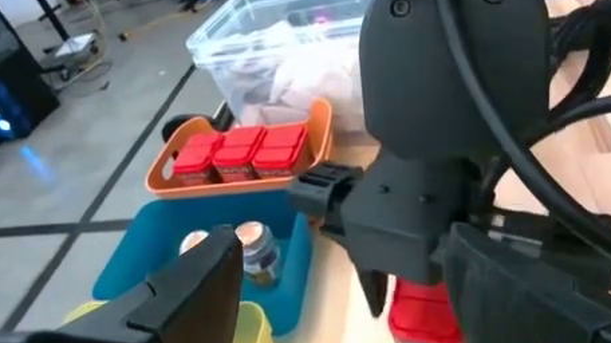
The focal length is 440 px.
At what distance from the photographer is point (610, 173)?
433 mm

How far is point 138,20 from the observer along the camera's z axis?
16.740 feet

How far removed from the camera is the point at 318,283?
0.430 metres

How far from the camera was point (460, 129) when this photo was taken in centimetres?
15.3

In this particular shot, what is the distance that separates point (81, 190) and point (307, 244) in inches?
100.44

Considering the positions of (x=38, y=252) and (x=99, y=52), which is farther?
(x=99, y=52)

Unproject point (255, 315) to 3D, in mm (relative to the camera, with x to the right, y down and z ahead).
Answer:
(-40, 115, 347)

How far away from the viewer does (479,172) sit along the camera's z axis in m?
0.215

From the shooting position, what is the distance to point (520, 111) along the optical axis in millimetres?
146

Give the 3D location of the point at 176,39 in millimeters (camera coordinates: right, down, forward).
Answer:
(-1307, -1333, 4356)

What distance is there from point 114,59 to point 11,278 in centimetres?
292.9

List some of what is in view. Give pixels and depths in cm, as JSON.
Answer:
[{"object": "orange bin", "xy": [228, 188], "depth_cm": 45.7}]

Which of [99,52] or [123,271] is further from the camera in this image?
[99,52]

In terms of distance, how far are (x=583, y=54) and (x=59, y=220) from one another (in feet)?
8.419

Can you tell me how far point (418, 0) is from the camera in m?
0.146

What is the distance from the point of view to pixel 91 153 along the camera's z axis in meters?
2.953

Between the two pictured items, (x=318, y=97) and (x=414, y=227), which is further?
(x=318, y=97)

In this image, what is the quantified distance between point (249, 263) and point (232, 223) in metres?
0.080
